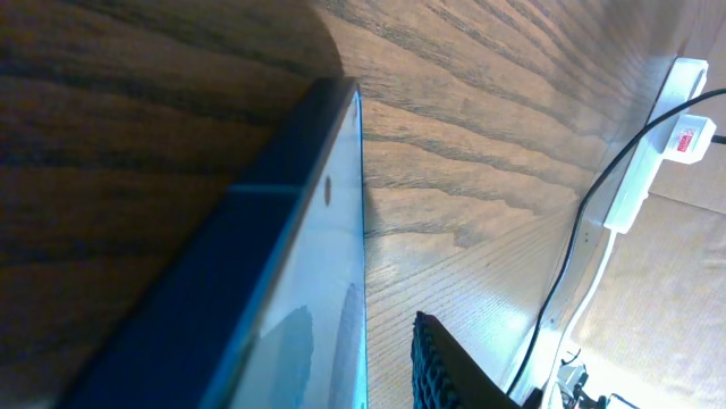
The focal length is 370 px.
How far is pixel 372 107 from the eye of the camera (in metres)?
0.084

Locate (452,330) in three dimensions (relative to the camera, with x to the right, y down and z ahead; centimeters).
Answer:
(4.3, 6.2, 18.4)

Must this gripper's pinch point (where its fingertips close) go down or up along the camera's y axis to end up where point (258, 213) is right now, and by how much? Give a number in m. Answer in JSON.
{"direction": "up", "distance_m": 0.032}

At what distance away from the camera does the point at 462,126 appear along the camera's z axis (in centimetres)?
11.8

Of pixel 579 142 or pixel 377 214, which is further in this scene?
pixel 579 142

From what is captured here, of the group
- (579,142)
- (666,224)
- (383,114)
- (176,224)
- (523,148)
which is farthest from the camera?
(666,224)

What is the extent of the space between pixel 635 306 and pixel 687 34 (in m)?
0.608

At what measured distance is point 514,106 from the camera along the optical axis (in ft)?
0.463

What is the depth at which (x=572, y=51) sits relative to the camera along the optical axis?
0.166 metres

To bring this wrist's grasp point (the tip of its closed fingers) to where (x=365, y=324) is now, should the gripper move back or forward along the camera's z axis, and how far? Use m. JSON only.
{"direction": "forward", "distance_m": 0.022}

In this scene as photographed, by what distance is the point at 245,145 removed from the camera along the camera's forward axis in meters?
0.065

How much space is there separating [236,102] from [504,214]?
0.148m

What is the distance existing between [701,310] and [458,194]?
2.923ft

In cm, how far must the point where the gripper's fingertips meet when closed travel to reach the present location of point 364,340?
2.5

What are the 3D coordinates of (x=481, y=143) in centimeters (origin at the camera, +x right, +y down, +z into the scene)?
(4.1, -2.2, 13.2)

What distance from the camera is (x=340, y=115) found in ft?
0.221

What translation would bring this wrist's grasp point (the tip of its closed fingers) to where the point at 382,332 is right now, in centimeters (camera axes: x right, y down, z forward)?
(0.7, 1.1, 3.4)

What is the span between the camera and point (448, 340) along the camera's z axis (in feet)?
0.259

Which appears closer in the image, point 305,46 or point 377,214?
point 305,46

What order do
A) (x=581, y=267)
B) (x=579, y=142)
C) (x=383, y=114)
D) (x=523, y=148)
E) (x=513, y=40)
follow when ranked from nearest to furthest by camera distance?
(x=383, y=114)
(x=513, y=40)
(x=523, y=148)
(x=579, y=142)
(x=581, y=267)

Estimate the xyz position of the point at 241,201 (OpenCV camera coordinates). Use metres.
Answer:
(-0.020, -0.001, 0.060)

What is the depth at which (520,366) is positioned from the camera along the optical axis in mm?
392

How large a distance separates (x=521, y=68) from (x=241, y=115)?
0.363 feet

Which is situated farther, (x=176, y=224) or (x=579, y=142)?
(x=579, y=142)

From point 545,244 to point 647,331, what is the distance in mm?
739

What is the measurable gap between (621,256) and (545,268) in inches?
26.73

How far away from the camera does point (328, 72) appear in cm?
7.2
